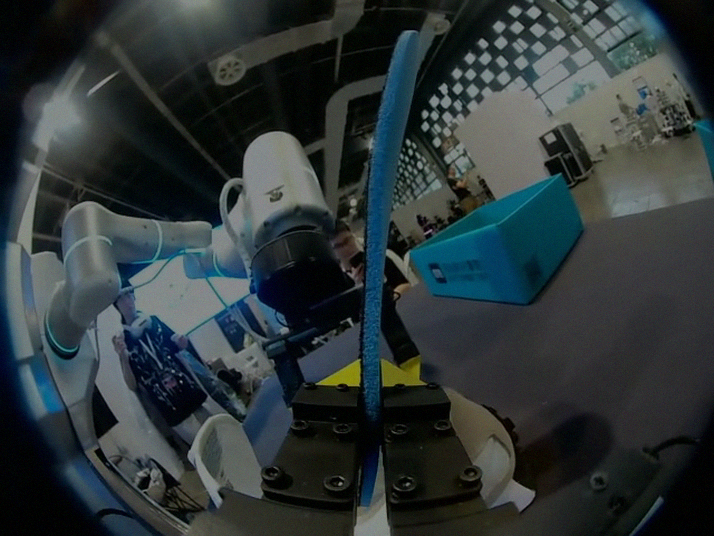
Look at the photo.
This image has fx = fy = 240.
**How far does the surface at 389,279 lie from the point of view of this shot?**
1.55 m

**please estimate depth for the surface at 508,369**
0.23 m

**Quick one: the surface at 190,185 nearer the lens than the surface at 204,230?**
no

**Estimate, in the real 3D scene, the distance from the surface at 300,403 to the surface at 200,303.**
1.92 m

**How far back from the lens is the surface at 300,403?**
0.07 m

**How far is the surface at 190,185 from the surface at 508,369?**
6.64 m

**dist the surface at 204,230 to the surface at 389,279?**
1.19 m

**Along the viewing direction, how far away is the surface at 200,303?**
1.46 m

